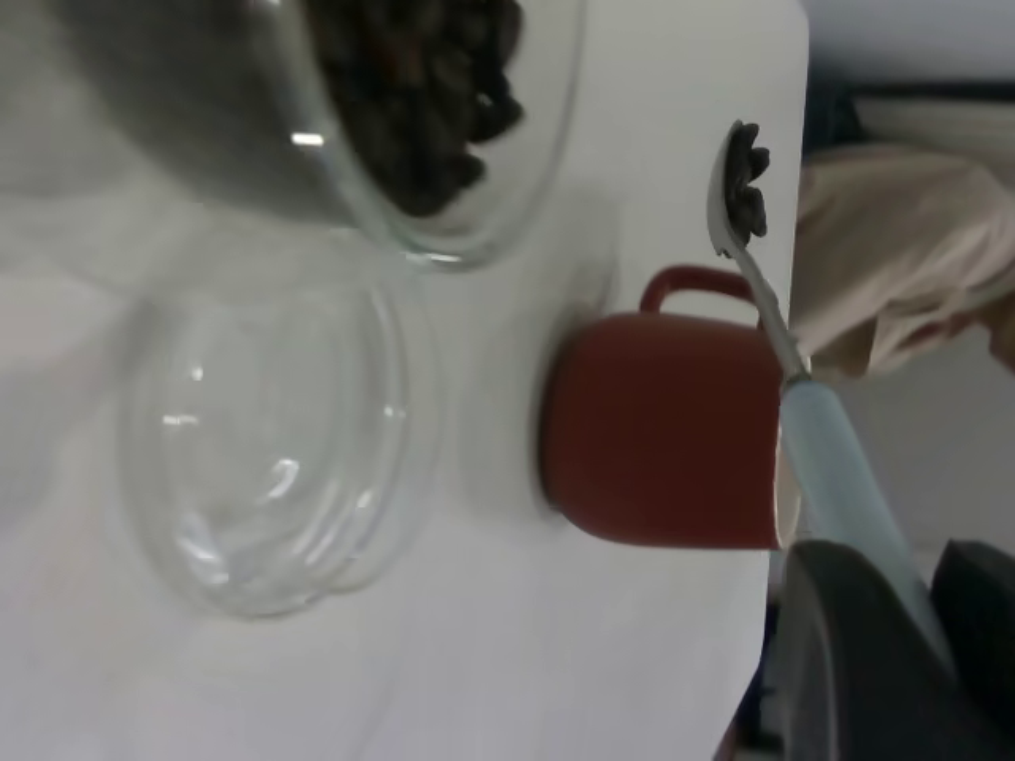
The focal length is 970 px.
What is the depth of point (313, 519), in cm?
23.8
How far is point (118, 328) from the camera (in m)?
0.18
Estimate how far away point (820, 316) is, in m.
1.07
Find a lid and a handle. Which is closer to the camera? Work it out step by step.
Lid: pixel (279, 419), depth ≈ 22.2 cm
Handle: pixel (677, 278), depth ≈ 42.1 cm
Depths: 22.2 < 42.1
Closer to the camera: lid
